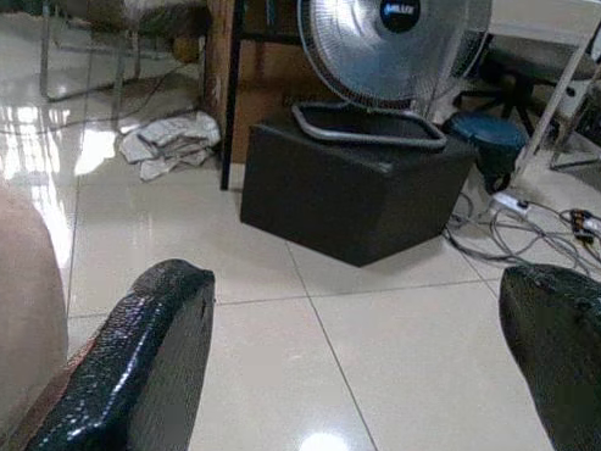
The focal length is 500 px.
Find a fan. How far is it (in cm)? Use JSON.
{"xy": [395, 26], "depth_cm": 108.3}
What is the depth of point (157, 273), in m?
0.09
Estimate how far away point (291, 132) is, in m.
1.17
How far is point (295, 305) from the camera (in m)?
1.14
